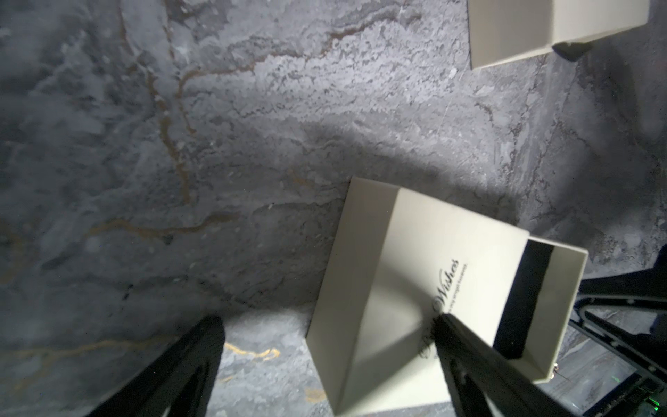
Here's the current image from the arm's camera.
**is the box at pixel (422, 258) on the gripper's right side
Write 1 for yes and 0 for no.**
1

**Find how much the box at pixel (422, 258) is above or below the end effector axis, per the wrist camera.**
up: 1.4 in

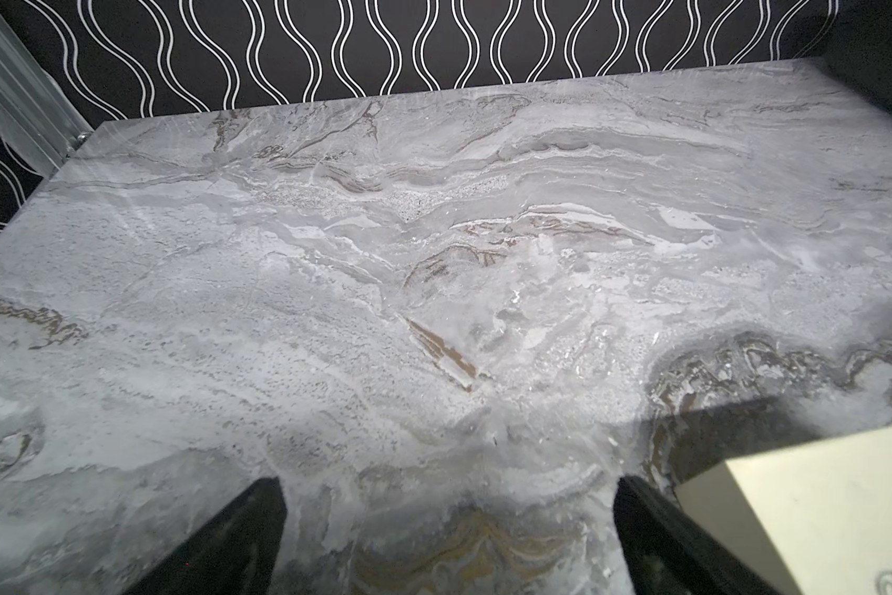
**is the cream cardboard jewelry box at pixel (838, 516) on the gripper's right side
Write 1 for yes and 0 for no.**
1

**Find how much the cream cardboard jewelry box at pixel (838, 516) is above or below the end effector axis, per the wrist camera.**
down: 0.5 in

